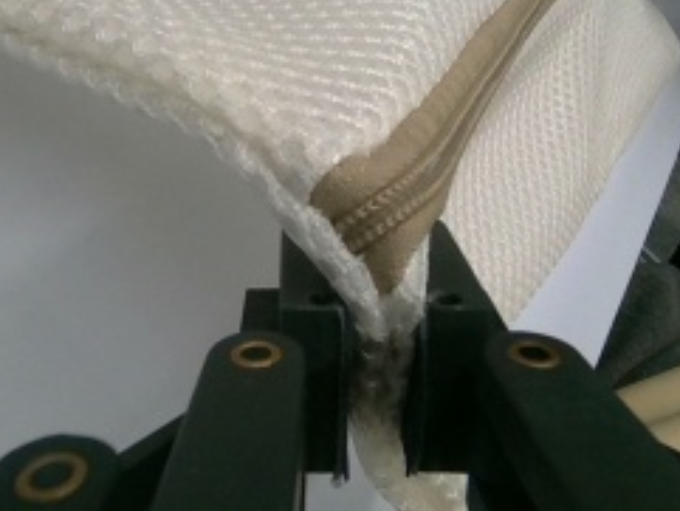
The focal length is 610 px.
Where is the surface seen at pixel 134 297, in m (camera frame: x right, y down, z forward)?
(-0.047, 0.009, 0.136)

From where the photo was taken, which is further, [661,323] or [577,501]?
[661,323]

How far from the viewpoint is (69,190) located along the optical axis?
14.0 cm

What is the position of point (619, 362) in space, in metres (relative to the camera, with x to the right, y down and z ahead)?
(0.125, 0.048, 0.288)

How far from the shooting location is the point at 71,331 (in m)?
0.13

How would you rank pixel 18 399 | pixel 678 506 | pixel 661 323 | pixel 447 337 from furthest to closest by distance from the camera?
pixel 661 323 → pixel 18 399 → pixel 447 337 → pixel 678 506

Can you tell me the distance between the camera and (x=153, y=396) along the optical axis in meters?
0.13

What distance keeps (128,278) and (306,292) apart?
0.235ft

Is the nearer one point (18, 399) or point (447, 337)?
point (447, 337)

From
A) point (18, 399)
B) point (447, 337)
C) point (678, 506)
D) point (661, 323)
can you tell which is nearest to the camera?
point (678, 506)

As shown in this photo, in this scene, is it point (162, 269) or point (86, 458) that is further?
point (162, 269)

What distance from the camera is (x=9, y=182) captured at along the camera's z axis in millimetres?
134

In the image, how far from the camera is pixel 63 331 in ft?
0.41

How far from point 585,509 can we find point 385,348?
0.116ft

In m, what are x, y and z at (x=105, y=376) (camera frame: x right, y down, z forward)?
(-0.049, 0.025, 0.125)

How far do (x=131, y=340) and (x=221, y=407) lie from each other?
77mm

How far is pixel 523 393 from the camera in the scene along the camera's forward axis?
6.4 cm

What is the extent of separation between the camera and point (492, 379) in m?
0.07

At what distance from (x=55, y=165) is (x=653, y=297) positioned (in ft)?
0.91

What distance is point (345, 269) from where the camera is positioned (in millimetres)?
81

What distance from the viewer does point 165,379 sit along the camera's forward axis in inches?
5.15
